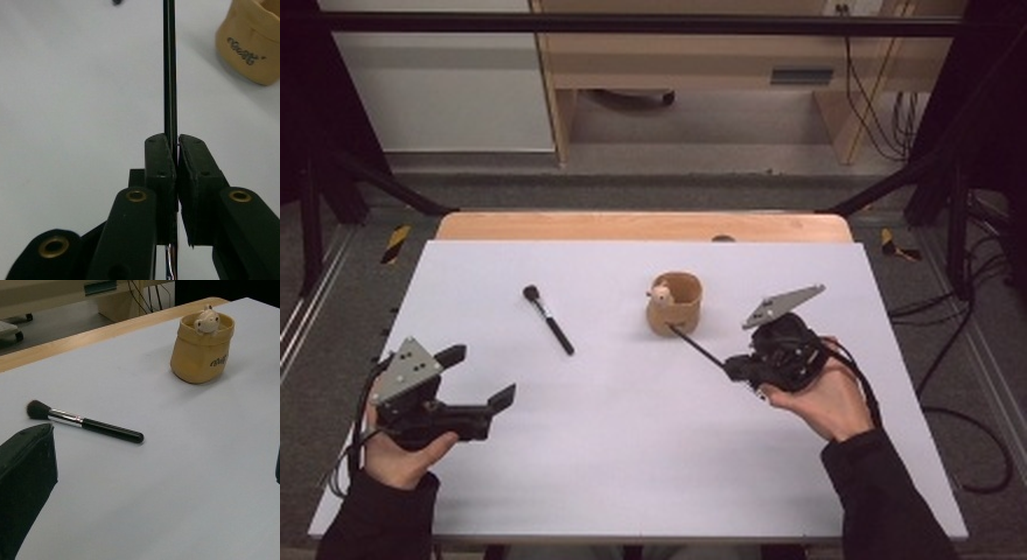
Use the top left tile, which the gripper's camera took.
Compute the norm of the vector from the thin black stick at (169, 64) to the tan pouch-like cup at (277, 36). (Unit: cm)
14.0 centimetres

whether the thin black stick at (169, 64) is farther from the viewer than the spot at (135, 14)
no

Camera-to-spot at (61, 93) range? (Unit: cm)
26.3 centimetres

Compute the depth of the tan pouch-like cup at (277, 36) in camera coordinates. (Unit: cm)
18.5 centimetres

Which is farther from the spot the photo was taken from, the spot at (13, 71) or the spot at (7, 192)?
the spot at (13, 71)

